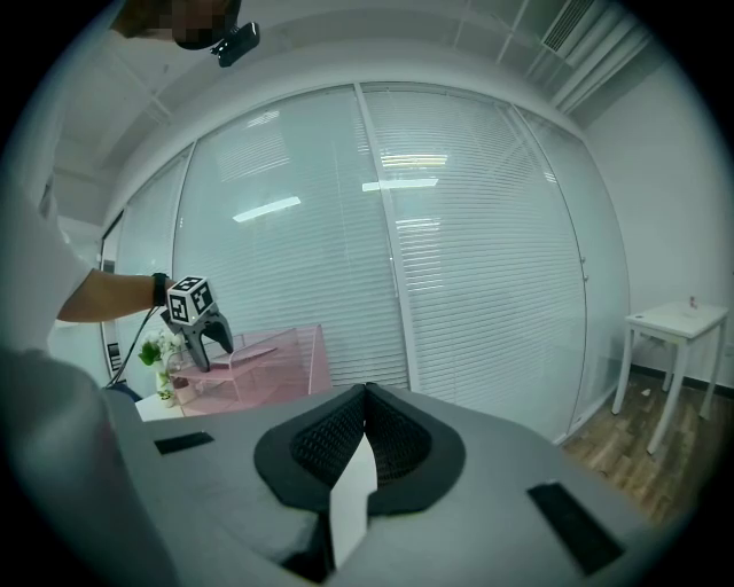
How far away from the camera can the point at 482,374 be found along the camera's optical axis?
0.58 m

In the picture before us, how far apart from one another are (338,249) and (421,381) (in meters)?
0.56

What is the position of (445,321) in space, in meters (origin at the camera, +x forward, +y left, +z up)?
(0.587, -0.281, -0.098)

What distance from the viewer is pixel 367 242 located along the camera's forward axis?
1.971ft

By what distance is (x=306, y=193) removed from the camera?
61.1cm

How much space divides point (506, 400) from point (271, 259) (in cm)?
115.5

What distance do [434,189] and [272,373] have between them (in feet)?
2.71

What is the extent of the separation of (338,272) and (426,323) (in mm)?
356

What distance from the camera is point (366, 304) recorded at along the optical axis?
0.59 metres

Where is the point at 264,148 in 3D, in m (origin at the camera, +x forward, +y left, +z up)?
(0.624, 0.507, 0.718)

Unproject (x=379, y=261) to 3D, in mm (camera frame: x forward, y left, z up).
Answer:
(598, -40, 113)

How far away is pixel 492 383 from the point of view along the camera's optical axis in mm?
577

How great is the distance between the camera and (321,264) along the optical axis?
601 mm

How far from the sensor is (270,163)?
61.9cm

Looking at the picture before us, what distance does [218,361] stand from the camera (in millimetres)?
363

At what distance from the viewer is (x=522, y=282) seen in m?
0.59

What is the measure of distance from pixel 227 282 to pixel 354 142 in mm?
812

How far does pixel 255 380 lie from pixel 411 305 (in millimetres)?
499
